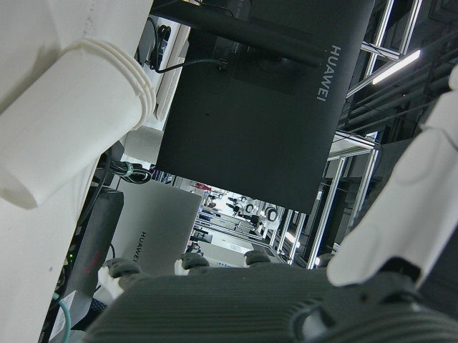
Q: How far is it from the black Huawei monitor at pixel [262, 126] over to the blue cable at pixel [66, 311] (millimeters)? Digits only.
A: 449
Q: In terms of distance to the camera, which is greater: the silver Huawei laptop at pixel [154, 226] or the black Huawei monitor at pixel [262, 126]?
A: silver Huawei laptop
